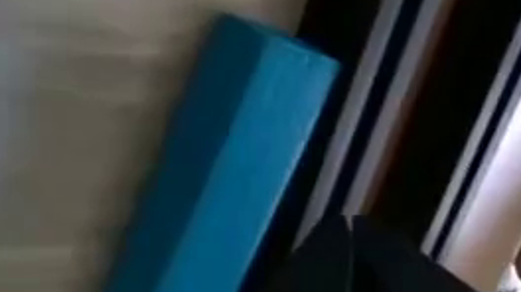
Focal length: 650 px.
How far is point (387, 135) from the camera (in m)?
0.173
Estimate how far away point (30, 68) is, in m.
0.112
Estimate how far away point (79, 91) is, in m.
0.120
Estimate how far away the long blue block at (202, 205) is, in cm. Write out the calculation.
True span ≈ 3.0 cm
Opposite edges: (144, 180), (264, 232)
Span in pixels = √((264 - 144)² + (232 - 180)²) = 131 px
Depth = focal length × true span / span in pixels = 650 × 3.0 / 131 = 14.9 cm
